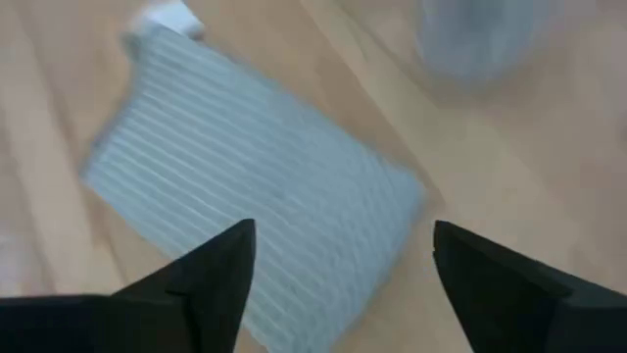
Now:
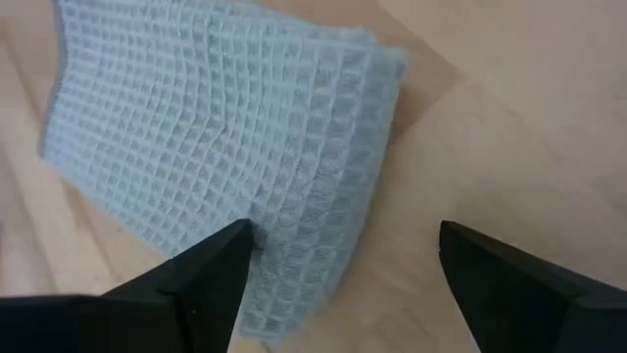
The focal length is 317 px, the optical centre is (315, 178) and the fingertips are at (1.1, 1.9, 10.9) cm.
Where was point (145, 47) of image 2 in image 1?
[223, 116]
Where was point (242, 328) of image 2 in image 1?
[273, 346]
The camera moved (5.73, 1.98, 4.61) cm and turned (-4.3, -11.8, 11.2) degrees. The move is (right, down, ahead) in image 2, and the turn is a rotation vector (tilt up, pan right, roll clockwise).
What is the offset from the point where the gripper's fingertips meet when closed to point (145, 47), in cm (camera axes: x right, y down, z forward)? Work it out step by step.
Same point in image 1: (223, 116)
Lens distortion: small
Corrected for the turn = (223, 116) rotated by (4.3, 11.8, -11.2) degrees = (277, 106)
Shift in x = 277 - 145 = 132 px
Pixels from centre = 277 - 315 = -38 px
Depth = (focal length · move right - pixels from centre · move ahead) / shift = (317 · 5.73 - (-38) · 4.61) / 132 = (1816.41 - (-175.18)) / 132 = 1991.59 / 132 = 15.1 cm
Right of the camera = (x - centre x) · depth / focal length = (145 - 315) · 15.1 / 317 = -8.1 cm
Down from the camera = (y - centre y) · depth / focal length = (47 - 178) · 15.1 / 317 = -6.2 cm
Offset = (right, down, depth) - fingertips = (-8.1, -6.2, 15.1) - (1.1, 1.9, 10.9) = (-9.2, -8.1, 4.2) cm
If I closed now, would that point be between the fingertips? no
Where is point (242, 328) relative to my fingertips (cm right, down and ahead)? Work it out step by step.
Same point in image 1: (273, 346)
Lens distortion: small
Corrected for the turn = (273, 346) rotated by (4.3, 11.8, -11.2) degrees = (369, 316)
Shift in x = 369 - 242 = 127 px
Pixels from centre = 369 - 315 = 54 px
Depth = (focal length · move right - pixels from centre · move ahead) / shift = (317 · 5.73 - 54 · 4.61) / 127 = (1816.41 - 248.94) / 127 = 1567.47 / 127 = 12.3 cm
Right of the camera = (x - centre x) · depth / focal length = (242 - 315) · 12.3 / 317 = -2.8 cm
Down from the camera = (y - centre y) · depth / focal length = (328 - 178) · 12.3 / 317 = 5.8 cm
Offset = (right, down, depth) - fingertips = (-2.8, 5.8, 12.3) - (1.1, 1.9, 10.9) = (-3.9, 3.9, 1.4) cm
If I closed now, would that point be between the fingertips? no
